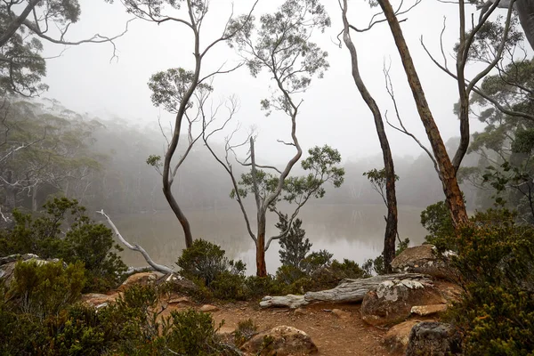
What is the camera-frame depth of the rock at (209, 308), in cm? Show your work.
Edge pixels: (199, 308), (218, 308)
True size across the line of sight ≈ 33.0 cm
Size in pixels = 218 - 199 = 19 px
Focal length ≈ 270 px
Depth = focal length × true size / size in pixels = 270 × 33.0 / 19 = 468.9 cm
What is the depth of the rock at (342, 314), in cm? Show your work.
Edge pixels: (331, 311), (349, 317)
True size across the line of sight ≈ 29.3 cm
Size in pixels = √((349 - 331)² + (317 - 311)²) = 19 px
Depth = focal length × true size / size in pixels = 270 × 29.3 / 19 = 416.4 cm
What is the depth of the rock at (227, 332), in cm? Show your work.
Edge pixels: (217, 331), (234, 331)
True size across the line of sight ≈ 23.5 cm
Size in pixels = 234 - 217 = 17 px
Depth = focal length × true size / size in pixels = 270 × 23.5 / 17 = 373.2 cm
